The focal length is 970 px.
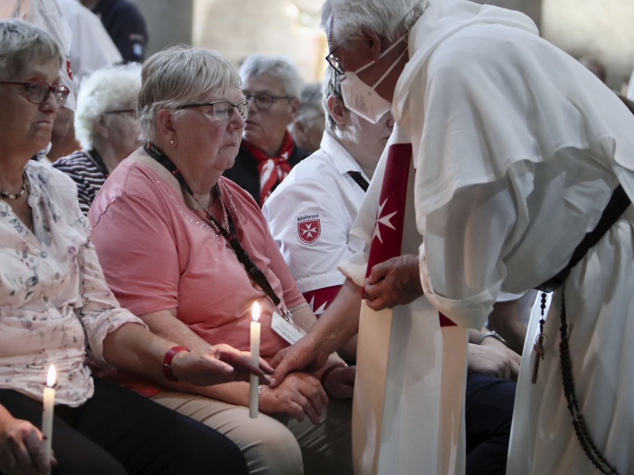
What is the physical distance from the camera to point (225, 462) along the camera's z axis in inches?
89.0

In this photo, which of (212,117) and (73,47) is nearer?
(212,117)

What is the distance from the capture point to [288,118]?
15.7 feet

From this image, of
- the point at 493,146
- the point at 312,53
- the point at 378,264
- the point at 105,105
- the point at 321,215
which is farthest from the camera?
the point at 312,53

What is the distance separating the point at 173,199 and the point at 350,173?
0.81 metres

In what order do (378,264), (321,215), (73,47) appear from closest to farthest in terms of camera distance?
1. (378,264)
2. (321,215)
3. (73,47)

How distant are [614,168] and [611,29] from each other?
7320 mm

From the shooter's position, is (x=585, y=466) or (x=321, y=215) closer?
(x=585, y=466)

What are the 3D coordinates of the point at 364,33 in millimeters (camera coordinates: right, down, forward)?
(117, -512, 2466)

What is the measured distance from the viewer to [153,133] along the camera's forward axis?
2923 mm

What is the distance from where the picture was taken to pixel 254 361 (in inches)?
85.0

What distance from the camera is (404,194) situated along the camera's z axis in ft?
8.41

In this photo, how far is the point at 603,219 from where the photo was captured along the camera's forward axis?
2.29 meters

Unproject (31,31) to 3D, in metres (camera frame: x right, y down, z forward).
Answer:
(-0.69, -0.50, 2.35)

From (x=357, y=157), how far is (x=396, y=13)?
1.08m

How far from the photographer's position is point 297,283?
3.28 metres

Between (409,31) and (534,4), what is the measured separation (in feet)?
18.0

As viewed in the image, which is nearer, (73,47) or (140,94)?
(140,94)

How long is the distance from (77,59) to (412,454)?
3.60 m

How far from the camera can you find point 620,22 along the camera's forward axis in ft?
29.6

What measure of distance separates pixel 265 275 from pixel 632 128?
3.77 feet

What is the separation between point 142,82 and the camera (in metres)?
2.96

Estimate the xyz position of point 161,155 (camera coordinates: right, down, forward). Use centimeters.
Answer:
(-46, -25, 290)
